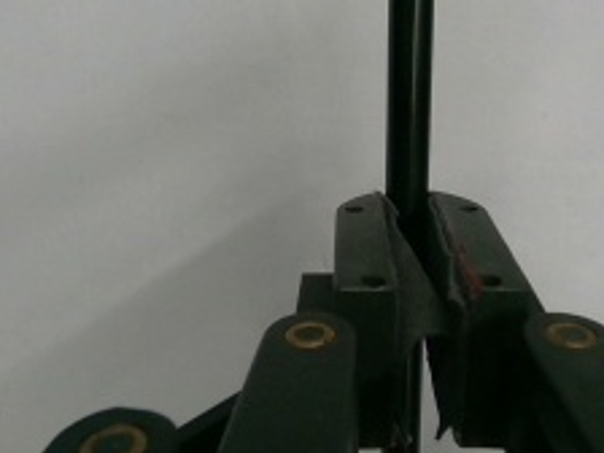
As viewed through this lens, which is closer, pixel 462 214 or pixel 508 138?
pixel 462 214

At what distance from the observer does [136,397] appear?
0.447 ft

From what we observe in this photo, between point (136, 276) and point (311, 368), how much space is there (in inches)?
3.27

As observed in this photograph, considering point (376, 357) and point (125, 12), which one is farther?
point (125, 12)

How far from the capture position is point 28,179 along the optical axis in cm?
14.4

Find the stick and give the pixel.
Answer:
[411, 55]

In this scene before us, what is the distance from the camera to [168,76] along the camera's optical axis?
148 mm

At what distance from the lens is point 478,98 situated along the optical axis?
5.80 inches

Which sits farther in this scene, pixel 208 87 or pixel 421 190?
pixel 208 87

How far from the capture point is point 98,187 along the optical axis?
14.3 centimetres

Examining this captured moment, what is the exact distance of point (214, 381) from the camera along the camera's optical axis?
13.7 cm

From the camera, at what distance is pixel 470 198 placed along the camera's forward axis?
144mm

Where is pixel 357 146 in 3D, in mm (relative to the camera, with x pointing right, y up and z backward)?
(14, 20, -145)

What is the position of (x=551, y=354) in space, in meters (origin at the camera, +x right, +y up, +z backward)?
(0.030, -0.015, -0.068)

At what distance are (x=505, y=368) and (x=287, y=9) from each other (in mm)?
110

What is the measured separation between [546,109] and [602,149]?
18 mm

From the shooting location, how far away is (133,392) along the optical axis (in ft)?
0.448

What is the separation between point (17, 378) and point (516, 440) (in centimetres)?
11.0
